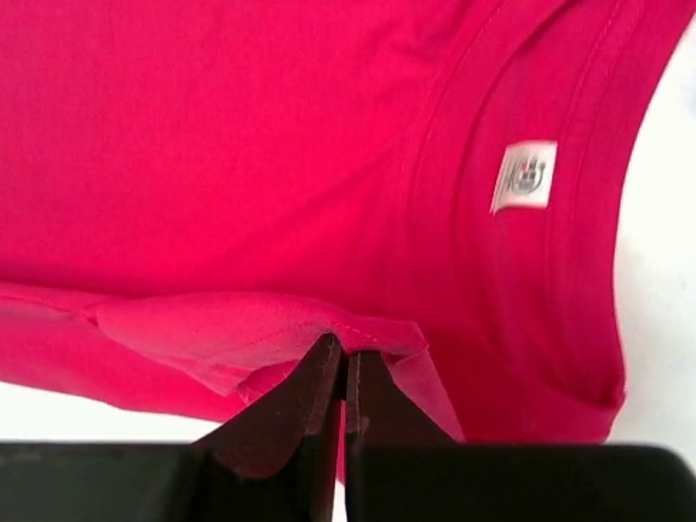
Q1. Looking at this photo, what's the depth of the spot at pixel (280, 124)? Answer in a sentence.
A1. It's 0.262 m away.

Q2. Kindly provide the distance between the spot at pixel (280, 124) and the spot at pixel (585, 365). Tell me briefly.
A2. About 0.174 m apart.

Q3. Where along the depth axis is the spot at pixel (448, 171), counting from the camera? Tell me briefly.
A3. Maybe 0.241 m.

